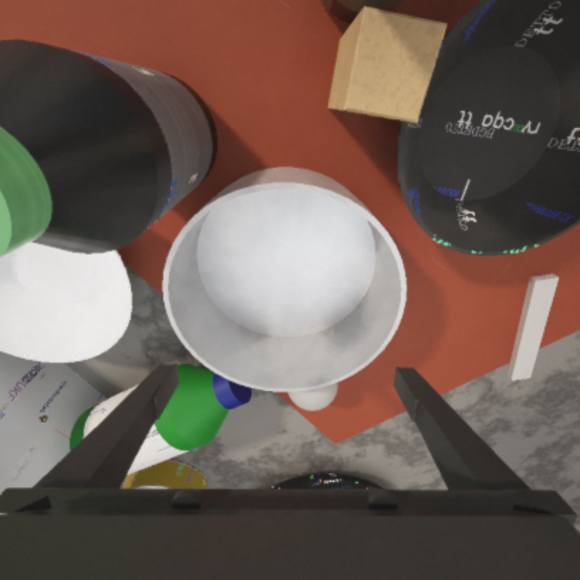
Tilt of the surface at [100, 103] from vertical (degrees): 32 degrees
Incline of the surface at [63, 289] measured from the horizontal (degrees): 0 degrees
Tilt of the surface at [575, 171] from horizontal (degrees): 60 degrees
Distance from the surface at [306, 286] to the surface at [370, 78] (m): 0.130 m
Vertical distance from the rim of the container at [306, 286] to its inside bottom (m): 0.050 m
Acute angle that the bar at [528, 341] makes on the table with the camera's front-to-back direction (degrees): 11 degrees
